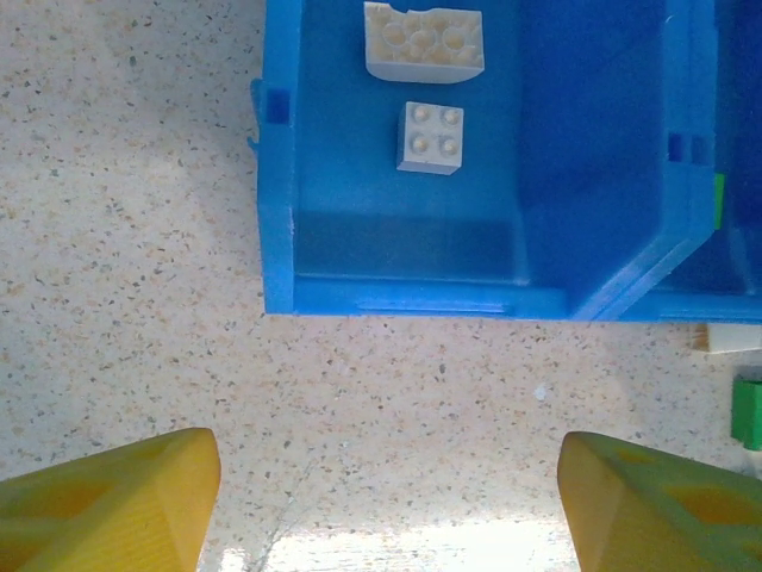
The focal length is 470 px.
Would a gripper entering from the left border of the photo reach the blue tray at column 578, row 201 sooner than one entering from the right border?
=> No
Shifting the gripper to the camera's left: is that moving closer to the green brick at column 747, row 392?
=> No
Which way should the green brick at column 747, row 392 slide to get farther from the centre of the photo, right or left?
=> Right
